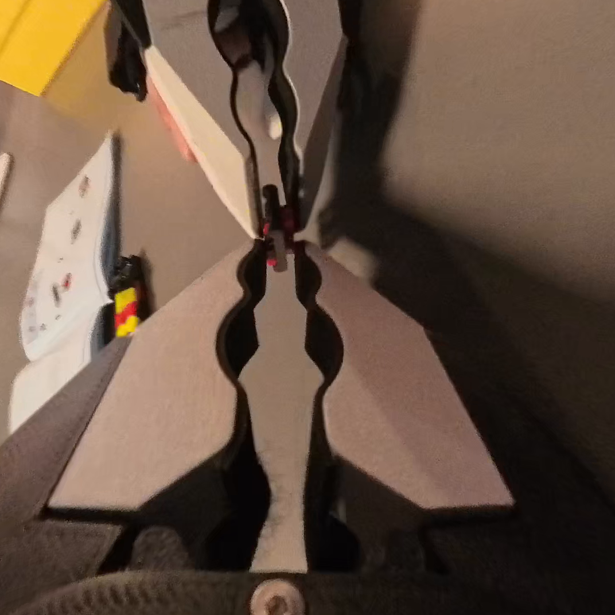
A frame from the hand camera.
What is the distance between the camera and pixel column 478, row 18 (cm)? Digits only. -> 15.0
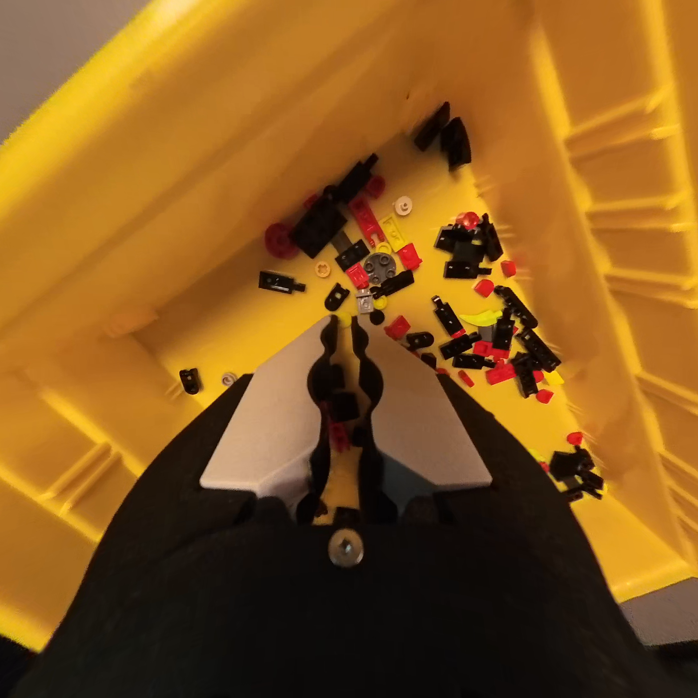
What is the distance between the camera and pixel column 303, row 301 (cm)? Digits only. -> 14.9
